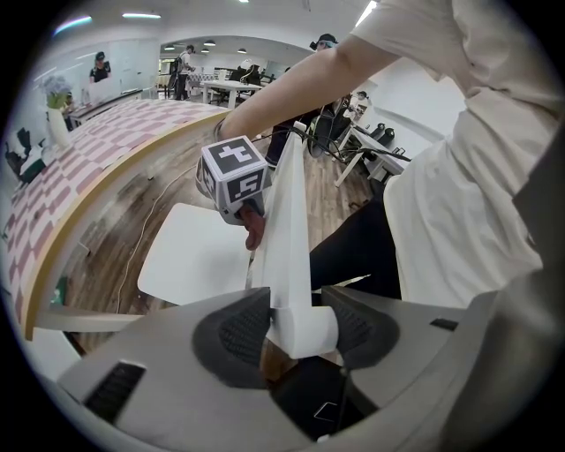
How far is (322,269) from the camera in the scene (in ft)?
1.46

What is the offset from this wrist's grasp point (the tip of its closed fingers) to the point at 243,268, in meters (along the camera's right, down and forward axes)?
(-0.187, 0.117, 0.367)

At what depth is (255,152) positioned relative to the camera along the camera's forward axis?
15.6 centimetres

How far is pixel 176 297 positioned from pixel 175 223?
302 millimetres

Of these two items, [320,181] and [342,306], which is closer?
[342,306]

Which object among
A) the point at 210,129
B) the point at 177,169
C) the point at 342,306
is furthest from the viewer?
the point at 177,169

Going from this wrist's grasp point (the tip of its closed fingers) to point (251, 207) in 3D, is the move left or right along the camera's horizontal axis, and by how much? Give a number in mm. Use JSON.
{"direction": "left", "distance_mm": 93}

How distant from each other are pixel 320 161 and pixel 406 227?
7.649 ft

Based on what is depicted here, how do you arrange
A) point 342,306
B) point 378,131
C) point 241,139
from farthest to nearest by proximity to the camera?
point 378,131 > point 241,139 > point 342,306

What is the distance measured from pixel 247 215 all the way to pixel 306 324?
0.816 feet

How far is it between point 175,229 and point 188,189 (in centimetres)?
86.3

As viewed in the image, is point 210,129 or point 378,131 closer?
point 210,129

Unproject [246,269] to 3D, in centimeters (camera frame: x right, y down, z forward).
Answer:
(-16.6, 17.5, 48.1)

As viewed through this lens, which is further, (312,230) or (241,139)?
(312,230)

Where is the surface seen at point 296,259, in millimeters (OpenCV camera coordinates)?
(4, 26, 96)

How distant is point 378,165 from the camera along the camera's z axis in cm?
237.6

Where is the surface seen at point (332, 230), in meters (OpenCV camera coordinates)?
(0.437, 0.070, 1.343)

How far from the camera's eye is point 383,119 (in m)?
2.43

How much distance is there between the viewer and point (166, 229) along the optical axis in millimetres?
432

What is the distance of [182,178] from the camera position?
43.22 inches

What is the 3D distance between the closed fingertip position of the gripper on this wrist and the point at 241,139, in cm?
18.8

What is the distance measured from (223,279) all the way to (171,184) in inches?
48.65

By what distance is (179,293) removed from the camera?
0.34m

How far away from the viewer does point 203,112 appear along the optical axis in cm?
39.2

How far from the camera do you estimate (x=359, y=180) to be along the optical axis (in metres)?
2.39

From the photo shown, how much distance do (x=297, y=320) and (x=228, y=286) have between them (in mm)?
444

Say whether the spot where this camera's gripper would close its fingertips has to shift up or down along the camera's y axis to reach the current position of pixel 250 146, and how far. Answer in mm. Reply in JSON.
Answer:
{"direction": "up", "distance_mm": 156}
